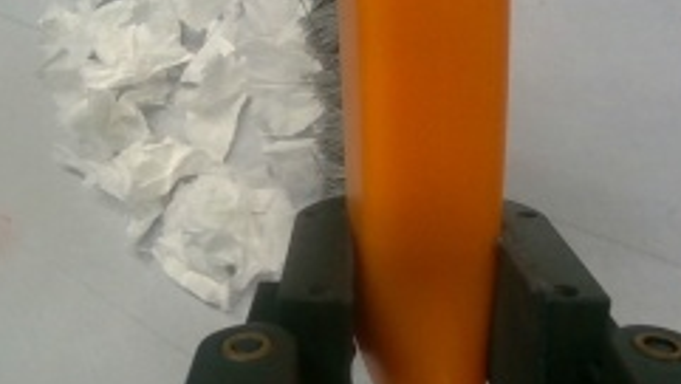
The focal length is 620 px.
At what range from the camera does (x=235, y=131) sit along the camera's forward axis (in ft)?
0.782

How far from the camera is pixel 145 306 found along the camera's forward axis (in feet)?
0.755

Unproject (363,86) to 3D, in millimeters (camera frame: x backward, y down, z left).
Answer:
(-86, -15, -3)

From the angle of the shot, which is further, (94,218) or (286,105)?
(94,218)

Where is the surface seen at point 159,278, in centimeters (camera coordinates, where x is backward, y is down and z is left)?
(-23.2, 3.2, 6.8)

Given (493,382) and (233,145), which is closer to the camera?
(493,382)

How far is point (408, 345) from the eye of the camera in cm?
9.0

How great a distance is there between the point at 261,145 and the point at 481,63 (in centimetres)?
15.6

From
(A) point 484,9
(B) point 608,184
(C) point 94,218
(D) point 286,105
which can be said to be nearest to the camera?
(A) point 484,9

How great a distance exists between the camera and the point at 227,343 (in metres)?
0.072

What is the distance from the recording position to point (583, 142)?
184 millimetres

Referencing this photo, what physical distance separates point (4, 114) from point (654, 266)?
28.9 centimetres

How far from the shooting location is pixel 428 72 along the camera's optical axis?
0.083 m

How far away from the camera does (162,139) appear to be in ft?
0.830

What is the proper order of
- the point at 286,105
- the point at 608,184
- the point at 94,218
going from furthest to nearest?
1. the point at 94,218
2. the point at 286,105
3. the point at 608,184

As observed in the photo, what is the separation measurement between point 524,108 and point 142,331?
15.6cm

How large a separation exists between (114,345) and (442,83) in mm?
191

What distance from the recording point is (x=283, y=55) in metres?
0.236

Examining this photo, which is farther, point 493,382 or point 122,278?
point 122,278

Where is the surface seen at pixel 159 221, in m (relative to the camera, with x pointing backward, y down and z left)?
(-0.236, 0.011, 0.069)

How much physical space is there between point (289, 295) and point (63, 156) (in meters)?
0.232

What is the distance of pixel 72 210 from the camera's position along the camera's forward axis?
10.32 inches
